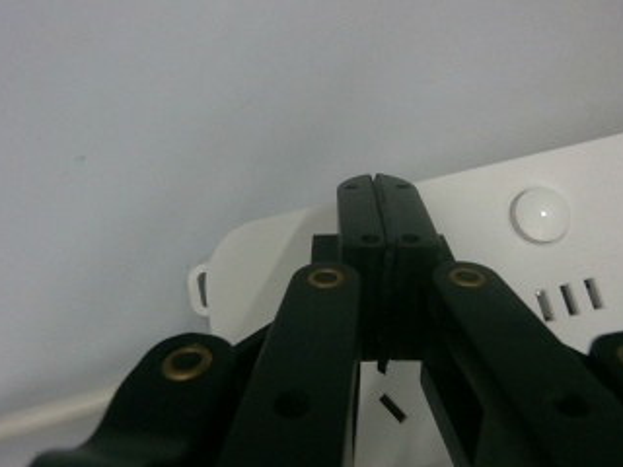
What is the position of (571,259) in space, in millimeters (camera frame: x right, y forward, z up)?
(67, 103, -7)

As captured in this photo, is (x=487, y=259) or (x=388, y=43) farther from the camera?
(x=388, y=43)

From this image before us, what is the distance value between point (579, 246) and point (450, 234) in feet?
0.109

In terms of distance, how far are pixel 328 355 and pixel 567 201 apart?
86mm

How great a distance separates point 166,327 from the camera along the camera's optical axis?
0.464 feet

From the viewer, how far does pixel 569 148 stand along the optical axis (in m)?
0.110

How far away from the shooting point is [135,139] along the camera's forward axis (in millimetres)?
157

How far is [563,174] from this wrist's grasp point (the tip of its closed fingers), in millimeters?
56

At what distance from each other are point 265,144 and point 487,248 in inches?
3.32

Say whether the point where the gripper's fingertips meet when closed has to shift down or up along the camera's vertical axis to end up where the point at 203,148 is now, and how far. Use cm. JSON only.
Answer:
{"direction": "up", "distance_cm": 2.6}

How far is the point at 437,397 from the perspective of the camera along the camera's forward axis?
74mm

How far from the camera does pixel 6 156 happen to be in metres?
0.161

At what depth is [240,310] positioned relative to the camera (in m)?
0.109

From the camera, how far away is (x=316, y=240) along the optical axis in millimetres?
97

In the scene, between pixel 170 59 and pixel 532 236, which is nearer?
pixel 532 236

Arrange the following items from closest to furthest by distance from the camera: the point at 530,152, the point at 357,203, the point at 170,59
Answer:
the point at 357,203 → the point at 530,152 → the point at 170,59

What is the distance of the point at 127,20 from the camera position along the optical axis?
0.554ft

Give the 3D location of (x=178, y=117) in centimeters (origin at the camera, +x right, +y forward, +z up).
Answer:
(-4.8, 15.8, 4.2)

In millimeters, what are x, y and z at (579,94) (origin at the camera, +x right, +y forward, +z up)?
(96, 143, 50)

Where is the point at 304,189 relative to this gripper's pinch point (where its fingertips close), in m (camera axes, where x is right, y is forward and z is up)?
(-0.015, 0.040, 0.011)

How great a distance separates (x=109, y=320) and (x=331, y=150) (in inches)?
3.68

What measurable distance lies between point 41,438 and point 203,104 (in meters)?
0.122

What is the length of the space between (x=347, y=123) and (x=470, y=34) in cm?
5.8

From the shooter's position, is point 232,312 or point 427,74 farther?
point 427,74

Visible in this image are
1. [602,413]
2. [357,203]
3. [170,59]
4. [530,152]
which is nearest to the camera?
[602,413]

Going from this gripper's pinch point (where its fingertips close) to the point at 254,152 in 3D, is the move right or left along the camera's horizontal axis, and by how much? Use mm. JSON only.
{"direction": "left", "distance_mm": 33}

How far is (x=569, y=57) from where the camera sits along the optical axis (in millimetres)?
147
